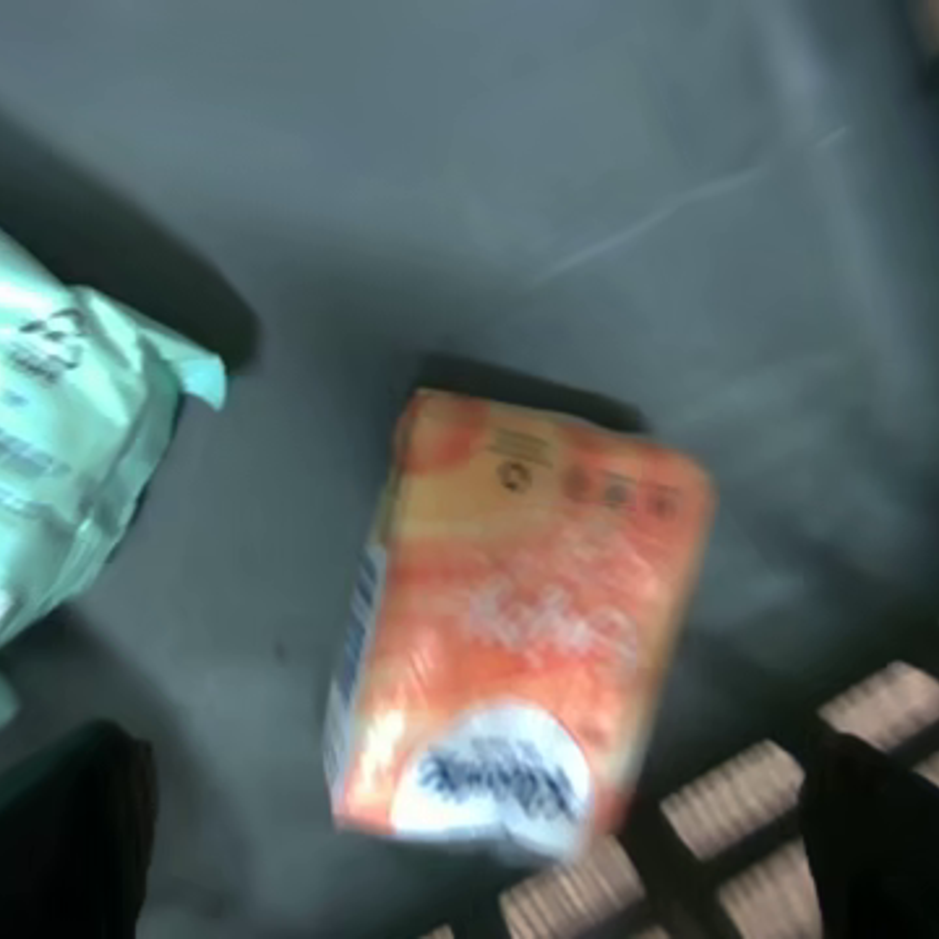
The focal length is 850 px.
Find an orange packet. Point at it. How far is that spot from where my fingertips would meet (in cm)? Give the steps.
Where the fingertips would meet: at (464, 771), depth ≈ 9.5 cm
Orange packet: at (541, 520), depth ≈ 13.8 cm
Ahead = object depth - fingertip depth = 13.8 - 9.5 = 4.3 cm
Right of the fingertips ≈ 1.2 cm
Down from the fingertips ≈ -2.6 cm
Straight-line distance = √(ahead² + right² + down²) = √(4.3² + 1.2² + (-2.6)²) = 5.2 cm
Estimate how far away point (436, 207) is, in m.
0.149
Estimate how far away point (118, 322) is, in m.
0.125
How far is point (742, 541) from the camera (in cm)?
17.3
